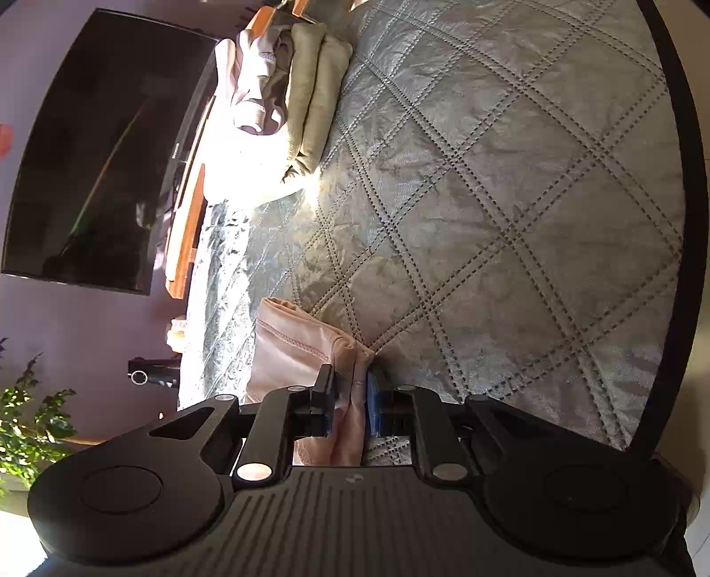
Figure out whether the spot at pixel (431, 212) or the spot at pixel (481, 277) is nearer the camera. the spot at pixel (481, 277)
Under 30 cm from the camera, the spot at pixel (423, 134)? yes
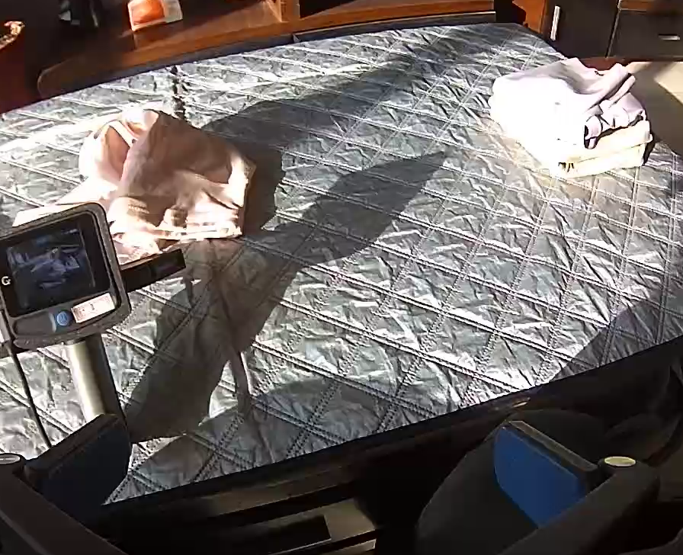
Figure out whether the spot at pixel (295, 37) or the spot at pixel (289, 120) is nearer the camera. the spot at pixel (289, 120)
Under 20 cm from the camera, the spot at pixel (493, 373)? no
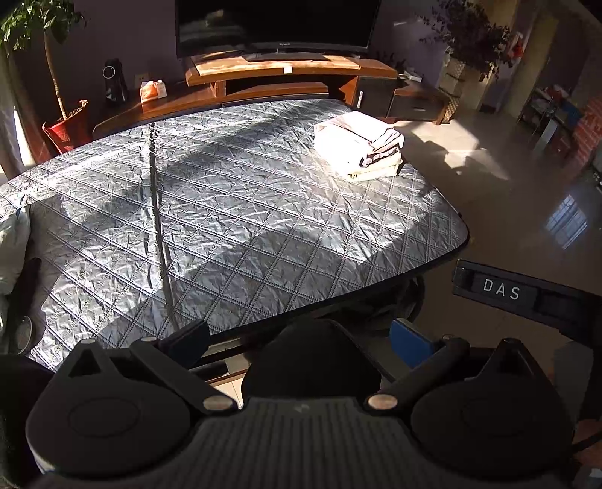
Figure out whether the spot at pixel (277, 95) or the spot at pixel (293, 310) is nearer the camera. the spot at pixel (293, 310)
Under 200 cm from the camera, the spot at pixel (356, 70)? yes
